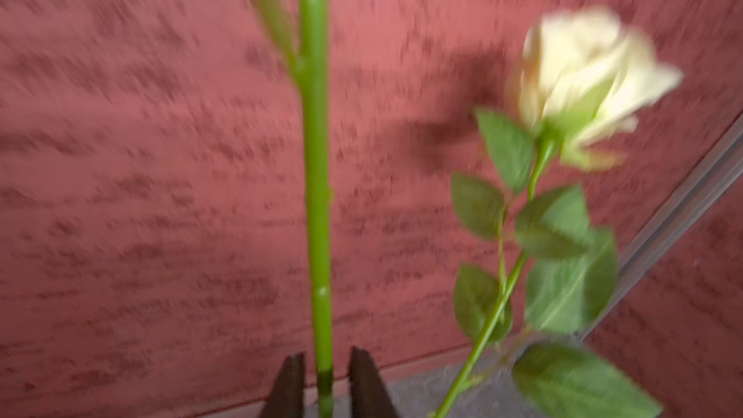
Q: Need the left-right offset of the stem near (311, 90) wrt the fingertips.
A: left by 0.3 cm
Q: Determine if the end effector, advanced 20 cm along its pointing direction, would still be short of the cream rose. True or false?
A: false
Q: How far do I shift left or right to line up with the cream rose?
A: right by 13.0 cm
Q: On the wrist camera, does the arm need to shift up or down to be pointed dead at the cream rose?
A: up
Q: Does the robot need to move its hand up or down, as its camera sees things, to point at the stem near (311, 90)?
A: up
